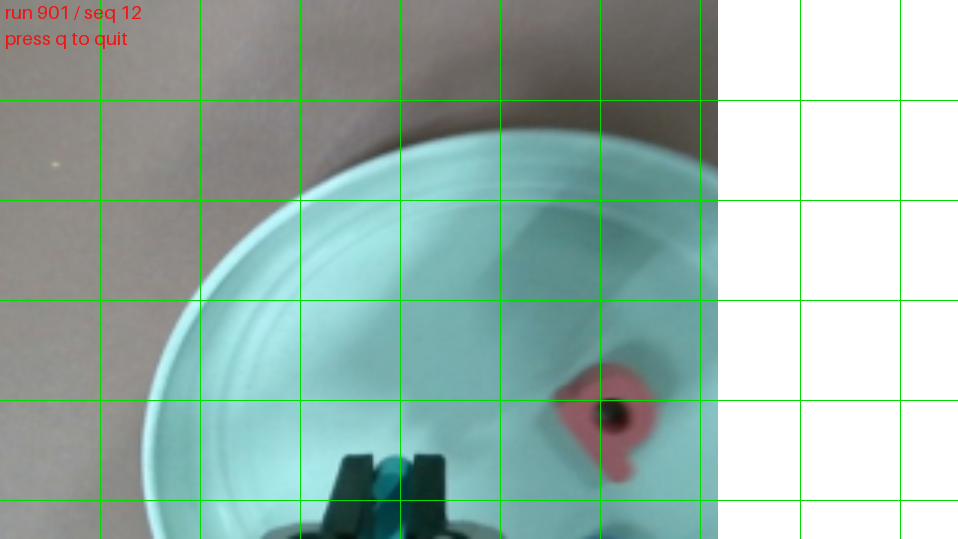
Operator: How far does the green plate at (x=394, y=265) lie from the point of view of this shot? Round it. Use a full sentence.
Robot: From the viewpoint of this photo, the green plate at (x=394, y=265) is 0.18 m away.
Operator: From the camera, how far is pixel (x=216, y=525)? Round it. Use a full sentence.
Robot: Pixel (x=216, y=525) has a depth from the camera of 0.20 m.
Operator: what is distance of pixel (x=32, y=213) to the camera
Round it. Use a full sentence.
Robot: Pixel (x=32, y=213) is at a depth of 0.19 m.
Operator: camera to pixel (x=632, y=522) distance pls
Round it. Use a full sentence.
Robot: The depth at pixel (x=632, y=522) is 0.20 m.
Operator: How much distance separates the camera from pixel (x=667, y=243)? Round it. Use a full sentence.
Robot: Pixel (x=667, y=243) appears at a camera distance of 0.16 m.
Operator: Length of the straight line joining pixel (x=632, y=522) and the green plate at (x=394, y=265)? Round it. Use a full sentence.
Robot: As the crow flies, pixel (x=632, y=522) to the green plate at (x=394, y=265) is 0.11 m.
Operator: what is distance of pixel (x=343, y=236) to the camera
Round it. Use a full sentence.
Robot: Looking through the camera, pixel (x=343, y=236) is about 0.17 m away.
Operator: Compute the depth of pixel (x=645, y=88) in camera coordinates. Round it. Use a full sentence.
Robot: In camera coordinates, pixel (x=645, y=88) has a depth of 0.16 m.
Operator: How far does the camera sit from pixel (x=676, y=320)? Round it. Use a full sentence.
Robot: From the look of it, pixel (x=676, y=320) is 0.17 m from the camera.
